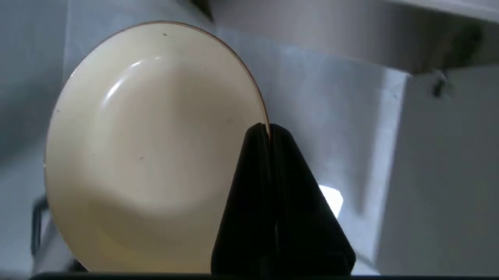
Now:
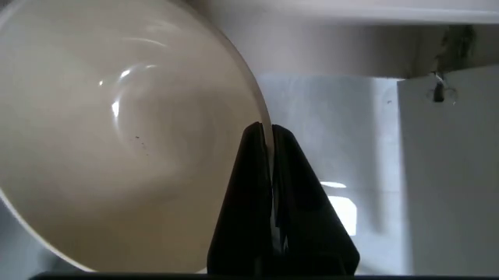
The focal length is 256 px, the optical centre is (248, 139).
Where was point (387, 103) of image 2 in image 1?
[392, 96]
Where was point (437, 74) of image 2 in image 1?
[441, 70]
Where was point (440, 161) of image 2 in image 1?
[426, 149]
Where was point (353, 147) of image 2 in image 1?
[353, 133]
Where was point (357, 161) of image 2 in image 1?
[353, 146]
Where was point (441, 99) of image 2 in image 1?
[439, 94]
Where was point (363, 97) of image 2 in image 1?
[372, 88]
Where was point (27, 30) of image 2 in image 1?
out of view
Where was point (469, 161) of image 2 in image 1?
[449, 148]
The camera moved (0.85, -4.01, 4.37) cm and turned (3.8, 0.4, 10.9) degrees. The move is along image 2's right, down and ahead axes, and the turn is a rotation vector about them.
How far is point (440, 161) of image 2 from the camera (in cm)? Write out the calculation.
Same point in image 1: (426, 149)
Lens distortion: small
With the camera's turn undone = (426, 149) rotated by (-3.8, -0.4, -10.9) degrees = (424, 132)
Shift in y = 132 - 161 = -29 px
Pixels from centre = 132 - 139 = -7 px
Depth = (focal length * move down - pixels from centre * move ahead) / shift = (256 * (-4.01) - (-7) * 4.37) / (-29) = (-1026.56 - (-30.59)) / (-29) = -995.97 / (-29) = 34.3 cm
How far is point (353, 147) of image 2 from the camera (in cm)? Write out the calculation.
Same point in image 1: (353, 133)
Lens distortion: small
With the camera's turn undone = (353, 133) rotated by (-3.8, -0.4, -10.9) degrees = (349, 130)
Shift in y = 130 - 147 = -17 px
Pixels from centre = 130 - 139 = -9 px
Depth = (focal length * move down - pixels from centre * move ahead) / shift = (256 * (-4.01) - (-9) * 4.37) / (-17) = (-1026.56 - (-39.33)) / (-17) = -987.23 / (-17) = 58.1 cm
